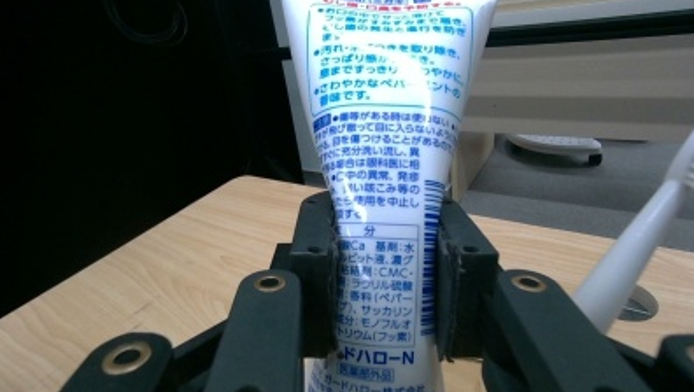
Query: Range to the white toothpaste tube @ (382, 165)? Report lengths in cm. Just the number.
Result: 8.5
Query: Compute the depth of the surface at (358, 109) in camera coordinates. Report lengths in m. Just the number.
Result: 0.086
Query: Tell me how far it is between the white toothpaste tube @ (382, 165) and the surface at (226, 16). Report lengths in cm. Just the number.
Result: 138.7
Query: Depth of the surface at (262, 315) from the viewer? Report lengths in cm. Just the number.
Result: 6.1
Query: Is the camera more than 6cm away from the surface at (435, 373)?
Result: Yes.
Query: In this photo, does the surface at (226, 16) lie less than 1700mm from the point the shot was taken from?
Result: Yes.
